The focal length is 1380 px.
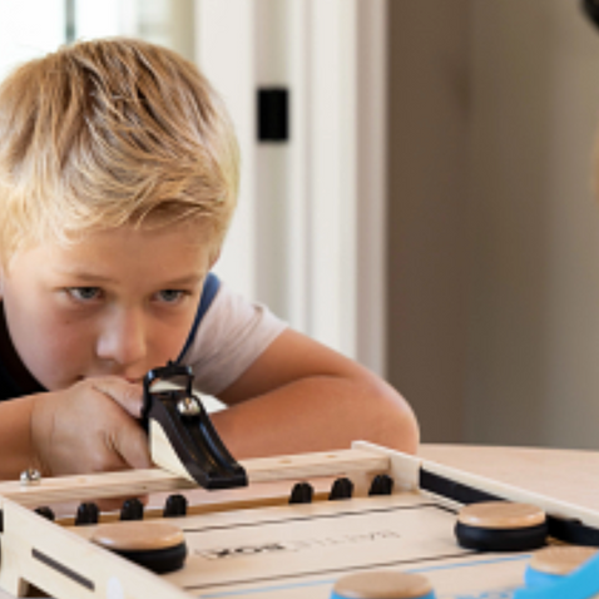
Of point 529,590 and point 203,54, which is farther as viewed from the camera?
point 203,54

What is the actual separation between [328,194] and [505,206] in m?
0.31

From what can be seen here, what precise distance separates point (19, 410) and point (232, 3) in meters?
1.39

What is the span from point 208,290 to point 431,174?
43.5 inches

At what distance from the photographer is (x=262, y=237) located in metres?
2.44

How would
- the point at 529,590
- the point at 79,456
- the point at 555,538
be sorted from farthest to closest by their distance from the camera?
the point at 79,456
the point at 555,538
the point at 529,590

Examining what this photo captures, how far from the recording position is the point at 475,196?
2502 millimetres

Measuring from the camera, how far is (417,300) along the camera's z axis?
8.25 ft

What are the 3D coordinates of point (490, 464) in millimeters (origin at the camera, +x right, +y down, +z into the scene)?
(175, 150, 1246)

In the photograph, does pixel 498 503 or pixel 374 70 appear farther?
pixel 374 70

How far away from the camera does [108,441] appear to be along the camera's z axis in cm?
107

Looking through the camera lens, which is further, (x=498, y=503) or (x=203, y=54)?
(x=203, y=54)

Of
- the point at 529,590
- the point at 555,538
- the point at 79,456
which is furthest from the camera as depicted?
the point at 79,456

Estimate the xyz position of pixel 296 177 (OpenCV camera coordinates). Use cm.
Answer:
(0, -21, 241)

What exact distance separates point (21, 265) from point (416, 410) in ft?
4.42

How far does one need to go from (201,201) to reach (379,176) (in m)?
1.21

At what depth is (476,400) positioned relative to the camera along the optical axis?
2.50m

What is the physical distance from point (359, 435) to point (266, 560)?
0.51m

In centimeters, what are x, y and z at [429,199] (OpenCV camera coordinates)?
(23, -18, 250)

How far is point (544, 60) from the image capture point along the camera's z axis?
2341mm

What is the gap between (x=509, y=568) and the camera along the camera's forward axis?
73 cm

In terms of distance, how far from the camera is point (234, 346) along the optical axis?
145cm

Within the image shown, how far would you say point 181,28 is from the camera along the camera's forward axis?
2456mm
